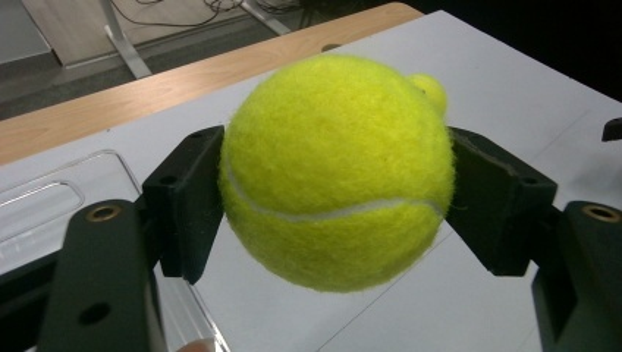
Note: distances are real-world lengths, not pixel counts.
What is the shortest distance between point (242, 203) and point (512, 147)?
39.8cm

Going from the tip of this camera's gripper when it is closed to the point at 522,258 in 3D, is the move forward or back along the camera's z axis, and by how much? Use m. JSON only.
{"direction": "back", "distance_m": 0.026}

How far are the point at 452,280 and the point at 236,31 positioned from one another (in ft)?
6.12

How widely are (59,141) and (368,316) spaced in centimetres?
36.9

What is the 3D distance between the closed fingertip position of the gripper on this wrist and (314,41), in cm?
47.5

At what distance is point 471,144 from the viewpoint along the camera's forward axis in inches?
3.69

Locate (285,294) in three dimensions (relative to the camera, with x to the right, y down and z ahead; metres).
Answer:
(-0.020, 0.091, 0.246)

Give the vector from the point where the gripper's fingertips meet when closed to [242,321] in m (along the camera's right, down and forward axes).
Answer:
(-0.054, 0.110, 0.122)

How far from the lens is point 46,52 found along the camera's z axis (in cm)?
140.9

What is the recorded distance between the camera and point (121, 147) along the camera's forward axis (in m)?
0.32

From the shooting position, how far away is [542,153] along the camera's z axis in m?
0.38

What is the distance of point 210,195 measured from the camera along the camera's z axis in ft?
0.30

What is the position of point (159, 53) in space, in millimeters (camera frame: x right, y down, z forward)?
(-764, -617, 1591)

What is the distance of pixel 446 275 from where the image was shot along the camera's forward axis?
10.65 inches

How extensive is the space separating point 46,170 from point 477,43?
62.0 cm

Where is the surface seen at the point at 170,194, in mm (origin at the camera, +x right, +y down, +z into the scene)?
(-32, 4, 73)

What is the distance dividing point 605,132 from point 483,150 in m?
0.35

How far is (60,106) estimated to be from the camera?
1.253 ft

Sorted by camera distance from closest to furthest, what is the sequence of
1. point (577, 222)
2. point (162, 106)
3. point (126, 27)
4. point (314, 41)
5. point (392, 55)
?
1. point (577, 222)
2. point (162, 106)
3. point (392, 55)
4. point (314, 41)
5. point (126, 27)

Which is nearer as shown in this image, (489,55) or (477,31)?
(489,55)

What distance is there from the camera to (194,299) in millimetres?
237

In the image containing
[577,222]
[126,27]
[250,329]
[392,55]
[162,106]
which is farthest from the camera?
[126,27]

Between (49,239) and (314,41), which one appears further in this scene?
(314,41)

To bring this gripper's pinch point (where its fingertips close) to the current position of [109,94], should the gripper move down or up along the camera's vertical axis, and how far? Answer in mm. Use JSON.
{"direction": "up", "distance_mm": 99}

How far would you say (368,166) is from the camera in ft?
0.24

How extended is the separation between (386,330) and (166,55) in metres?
1.73

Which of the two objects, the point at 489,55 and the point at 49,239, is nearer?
the point at 49,239
